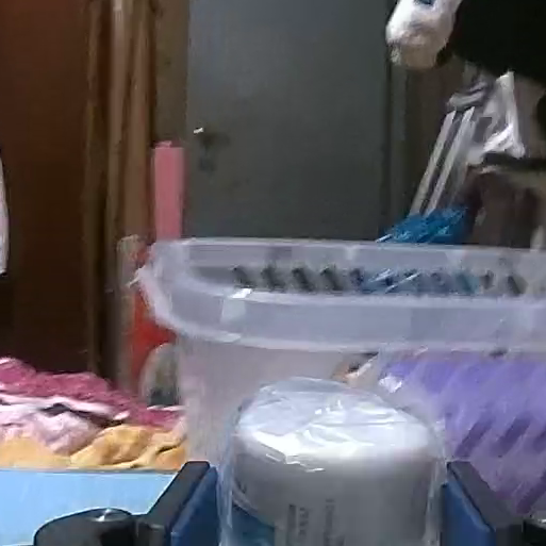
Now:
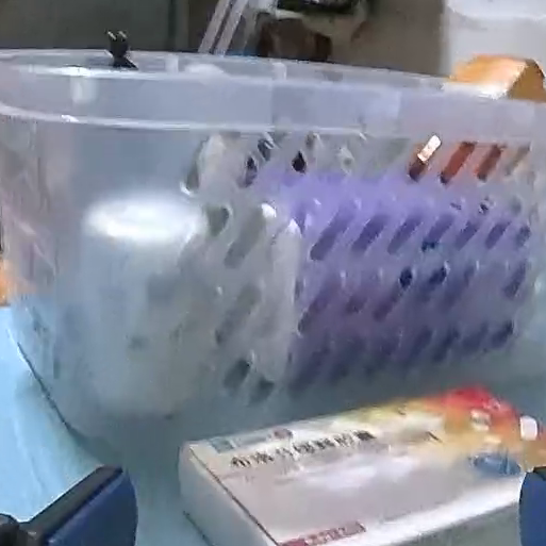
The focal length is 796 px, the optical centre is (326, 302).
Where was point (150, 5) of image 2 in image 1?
[365, 156]
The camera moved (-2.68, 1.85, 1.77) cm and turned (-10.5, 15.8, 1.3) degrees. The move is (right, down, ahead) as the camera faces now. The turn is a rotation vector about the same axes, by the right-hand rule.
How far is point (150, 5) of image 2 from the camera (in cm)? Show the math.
In image 1: (365, 156)
Lens distortion: too large to triangulate
Depth ~ 265.2 cm
